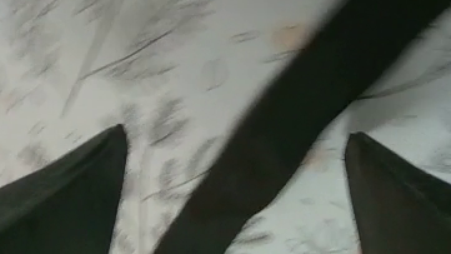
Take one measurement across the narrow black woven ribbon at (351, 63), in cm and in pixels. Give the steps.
Actual size ≈ 2.2 cm
Edge pixels: (316, 33), (373, 83)
Apparent size = √((373 - 316)² + (83 - 33)²) = 76 px
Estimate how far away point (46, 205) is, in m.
0.088
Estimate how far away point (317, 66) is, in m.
0.143
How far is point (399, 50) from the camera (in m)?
0.133
